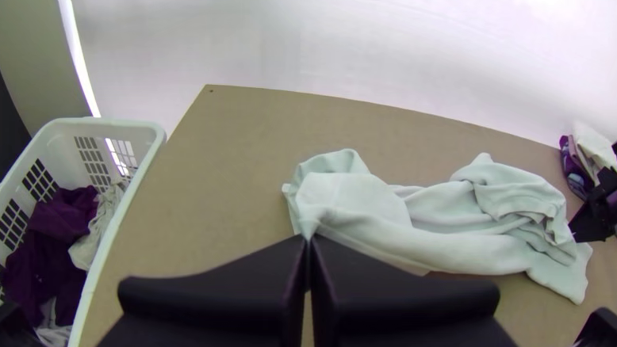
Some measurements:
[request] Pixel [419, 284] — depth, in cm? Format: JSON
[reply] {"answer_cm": 4.9}
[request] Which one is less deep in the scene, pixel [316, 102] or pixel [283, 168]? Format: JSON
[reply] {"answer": "pixel [283, 168]"}
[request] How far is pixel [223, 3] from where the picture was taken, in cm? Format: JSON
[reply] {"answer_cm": 43.2}
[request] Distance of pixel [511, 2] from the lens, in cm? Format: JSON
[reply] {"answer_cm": 35.8}
